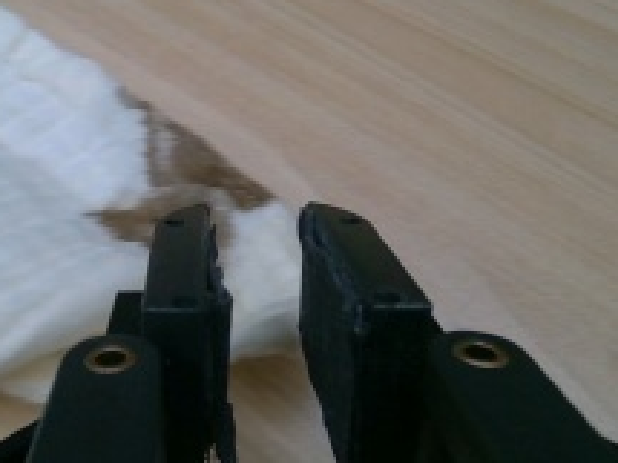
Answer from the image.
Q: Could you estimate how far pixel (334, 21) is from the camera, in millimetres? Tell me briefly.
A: Pixel (334, 21) is at a depth of 204 mm.
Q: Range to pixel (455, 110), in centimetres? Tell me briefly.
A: Pixel (455, 110) lies at roughly 19.1 cm from the camera.
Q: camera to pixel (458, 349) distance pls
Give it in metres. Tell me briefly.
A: In camera coordinates, pixel (458, 349) has a depth of 0.074 m.
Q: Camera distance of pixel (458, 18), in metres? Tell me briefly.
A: The z-distance from the camera to pixel (458, 18) is 0.210 m.
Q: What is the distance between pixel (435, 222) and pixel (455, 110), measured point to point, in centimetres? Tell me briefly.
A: The 3D distance between pixel (435, 222) and pixel (455, 110) comes to 4.0 cm.
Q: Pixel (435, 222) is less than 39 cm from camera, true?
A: Yes.
